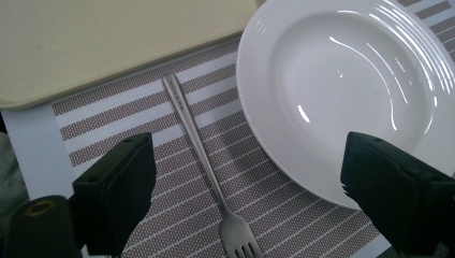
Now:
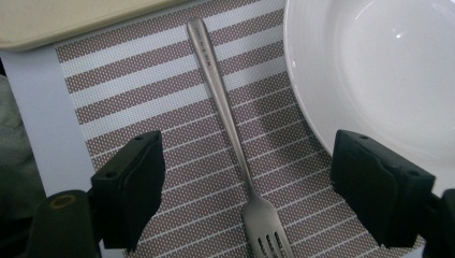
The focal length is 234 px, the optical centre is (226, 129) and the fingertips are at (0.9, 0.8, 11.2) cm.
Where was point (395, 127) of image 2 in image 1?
[334, 146]
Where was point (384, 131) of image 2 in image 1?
[326, 150]
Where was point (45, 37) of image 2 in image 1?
[44, 96]
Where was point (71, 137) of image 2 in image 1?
[65, 177]
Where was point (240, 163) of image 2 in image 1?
[213, 186]
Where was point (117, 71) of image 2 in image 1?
[105, 119]
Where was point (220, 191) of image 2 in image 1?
[199, 213]
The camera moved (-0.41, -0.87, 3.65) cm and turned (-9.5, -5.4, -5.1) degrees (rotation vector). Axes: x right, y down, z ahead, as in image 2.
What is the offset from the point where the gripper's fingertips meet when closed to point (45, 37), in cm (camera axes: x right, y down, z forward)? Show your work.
In image 1: (44, 96)
Lens distortion: small
Without the rotation = (44, 96) rotated by (9.5, 5.4, 5.1) degrees = (76, 44)
Shift in x = 76 - 45 = 31 px
Pixels from centre = 76 - 226 = -150 px
Depth = (focal length × move right - pixels from centre × move ahead) / shift = (234 × (-0.41) - (-150) × 3.65) / 31 = (-95.94 - (-547.5)) / 31 = 451.56 / 31 = 14.6 cm
Right of the camera = (x - centre x) × depth / focal length = (45 - 226) × 14.6 / 234 = -11.3 cm
Down from the camera = (y - centre y) × depth / focal length = (37 - 129) × 14.6 / 234 = -5.7 cm
From the fingertips = (right, down, depth) - fingertips = (-11.3, -5.7, 14.6) - (0.9, 0.8, 11.2) = (-12.2, -6.5, 3.4) cm
If I closed now, would that point be between the fingertips? no
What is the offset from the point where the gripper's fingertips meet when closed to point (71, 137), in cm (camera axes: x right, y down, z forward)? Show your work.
In image 1: (65, 177)
Lens distortion: small
Without the rotation = (65, 177) rotated by (9.5, 5.4, 5.1) degrees = (96, 124)
Shift in x = 96 - 71 = 25 px
Pixels from centre = 96 - 226 = -130 px
Depth = (focal length × move right - pixels from centre × move ahead) / shift = (234 × (-0.41) - (-130) × 3.65) / 25 = (-95.94 - (-474.5)) / 25 = 378.56 / 25 = 15.1 cm
Right of the camera = (x - centre x) × depth / focal length = (71 - 226) × 15.1 / 234 = -10.0 cm
Down from the camera = (y - centre y) × depth / focal length = (137 - 129) × 15.1 / 234 = 0.5 cm
From the fingertips = (right, down, depth) - fingertips = (-10.0, 0.5, 15.1) - (0.9, 0.8, 11.2) = (-10.9, -0.3, 3.9) cm
If I closed now, would that point be between the fingertips? no
